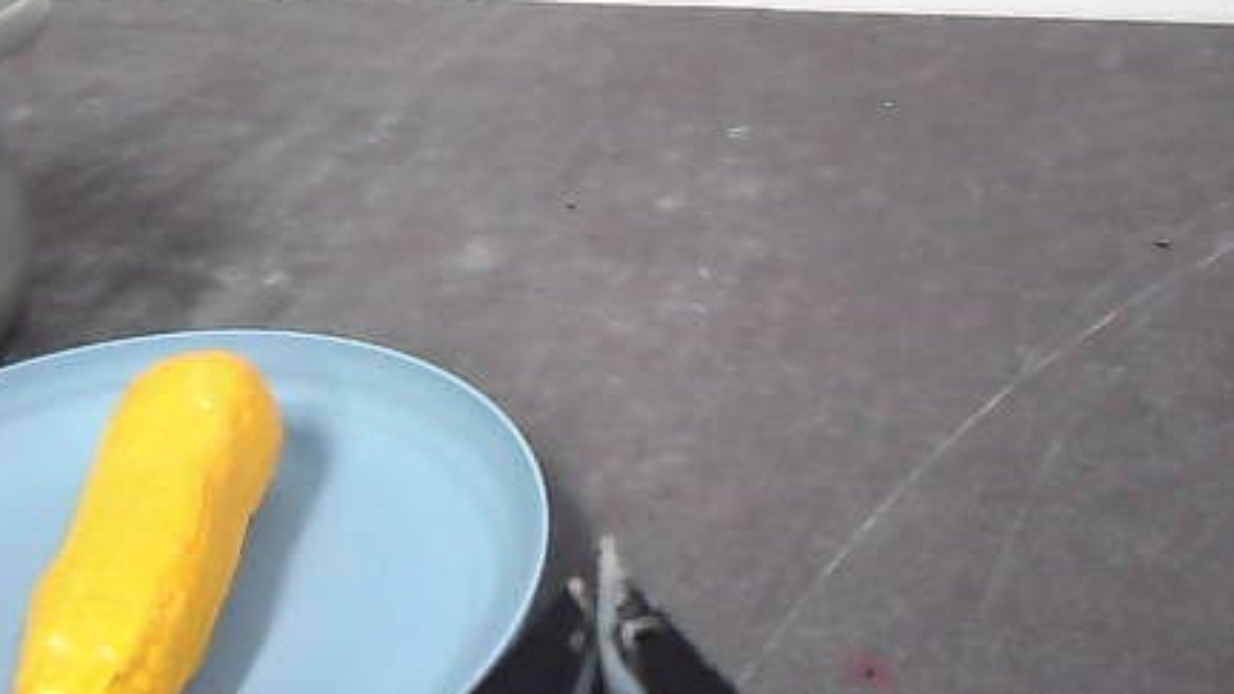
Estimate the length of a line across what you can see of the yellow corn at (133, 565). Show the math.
Actual size ~ 3.6 cm
Edges: (67, 540), (221, 600)
Apparent size = sqrt((221 - 67)**2 + (600 - 540)**2) = 165 px
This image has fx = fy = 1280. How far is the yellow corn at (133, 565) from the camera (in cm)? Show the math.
Depth = focal length * actual size / apparent size = 1280 * 3.6 / 165 = 27.9 cm
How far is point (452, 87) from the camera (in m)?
0.642
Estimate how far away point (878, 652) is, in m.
0.300
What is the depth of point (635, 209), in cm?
51.4
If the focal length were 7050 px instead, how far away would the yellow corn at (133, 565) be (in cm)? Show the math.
Depth = focal length * actual size / apparent size = 7050 * 3.6 / 165 = 153.8 cm
